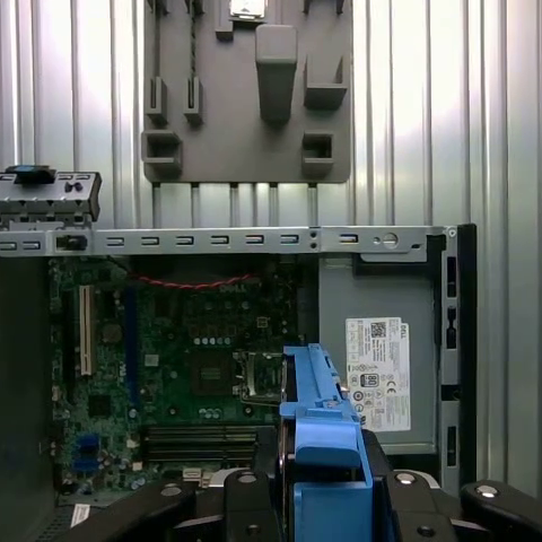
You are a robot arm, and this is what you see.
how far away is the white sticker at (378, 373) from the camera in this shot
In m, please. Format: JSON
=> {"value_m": 0.30}
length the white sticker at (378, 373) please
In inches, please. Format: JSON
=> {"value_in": 3}
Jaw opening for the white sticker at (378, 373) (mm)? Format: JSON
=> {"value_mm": 42}
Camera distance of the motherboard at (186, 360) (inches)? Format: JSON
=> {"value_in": 17}
